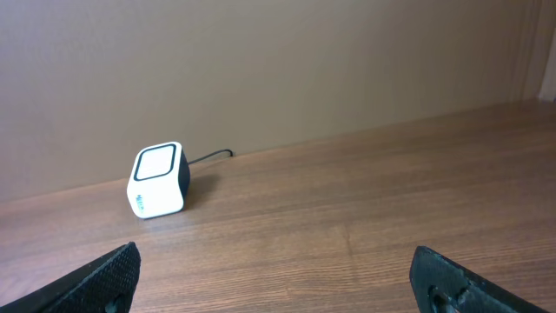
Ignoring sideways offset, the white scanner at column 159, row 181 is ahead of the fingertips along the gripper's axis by 32.9 centimetres.
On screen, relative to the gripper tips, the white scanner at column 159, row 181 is higher.
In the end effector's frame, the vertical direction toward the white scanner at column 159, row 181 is down.
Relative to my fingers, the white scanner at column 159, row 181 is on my left.
